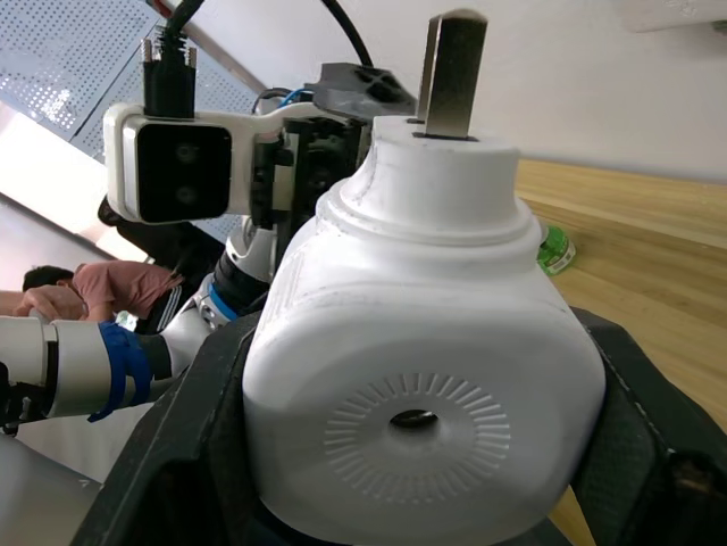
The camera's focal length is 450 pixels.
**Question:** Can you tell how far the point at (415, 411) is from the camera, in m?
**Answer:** 0.073

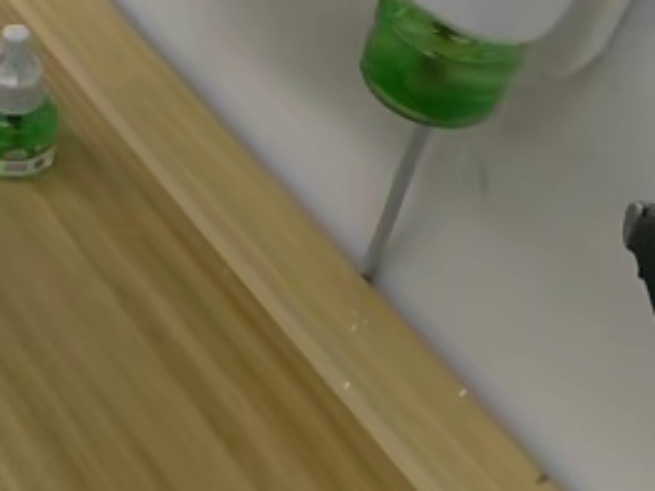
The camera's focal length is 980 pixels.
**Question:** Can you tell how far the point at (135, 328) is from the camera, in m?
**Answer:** 0.430

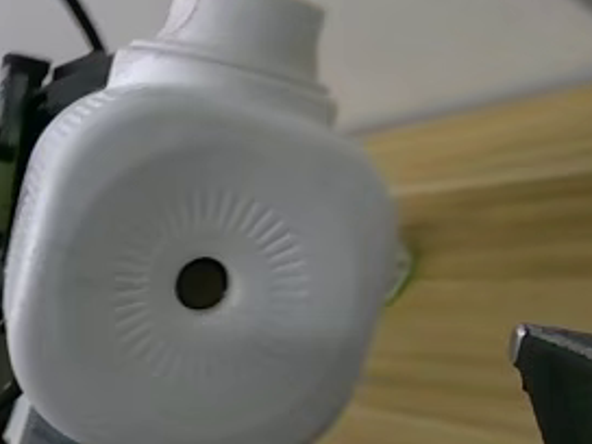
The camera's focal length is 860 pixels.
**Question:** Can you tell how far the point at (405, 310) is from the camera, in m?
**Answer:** 0.499

